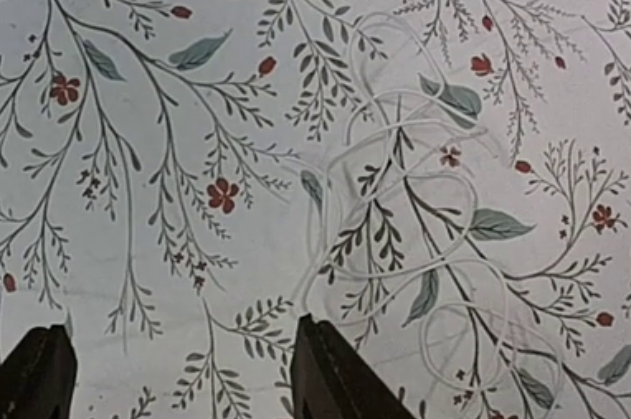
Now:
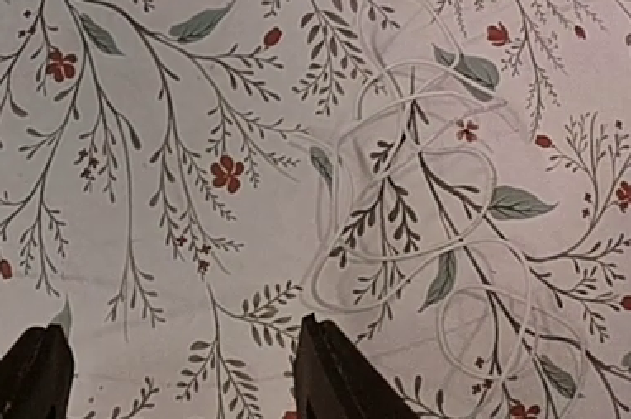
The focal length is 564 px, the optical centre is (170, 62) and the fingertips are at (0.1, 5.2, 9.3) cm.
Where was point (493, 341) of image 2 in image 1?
[473, 354]
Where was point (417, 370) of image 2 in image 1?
[400, 381]
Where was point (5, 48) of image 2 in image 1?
[11, 71]
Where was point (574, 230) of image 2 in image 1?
[551, 250]
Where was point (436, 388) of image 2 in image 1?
[419, 398]
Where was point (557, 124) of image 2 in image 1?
[536, 150]
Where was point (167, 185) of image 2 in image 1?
[165, 205]
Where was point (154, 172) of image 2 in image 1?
[153, 192]
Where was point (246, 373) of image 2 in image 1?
[239, 383]
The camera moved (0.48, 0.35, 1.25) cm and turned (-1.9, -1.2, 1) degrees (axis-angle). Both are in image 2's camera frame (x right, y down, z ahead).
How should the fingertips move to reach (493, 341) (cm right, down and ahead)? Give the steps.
In image 1: (473, 354)
Lens distortion: too large to triangulate
Estimated depth ≈ 17.6 cm
Right of the camera ≈ 12.6 cm
Down from the camera ≈ 10.9 cm
From the fingertips = (right, down, depth) - fingertips = (12.6, 10.9, 17.6) - (0.1, 5.2, 9.3) = (12.5, 5.7, 8.3) cm
If I closed now, would that point be between the fingertips? no
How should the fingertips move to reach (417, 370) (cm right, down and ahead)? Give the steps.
In image 1: (400, 381)
Lens distortion: too large to triangulate
Estimated depth ≈ 17.8 cm
Right of the camera ≈ 9.4 cm
Down from the camera ≈ 11.7 cm
From the fingertips = (right, down, depth) - fingertips = (9.4, 11.7, 17.8) - (0.1, 5.2, 9.3) = (9.3, 6.5, 8.5) cm
If I closed now, would that point be between the fingertips? no
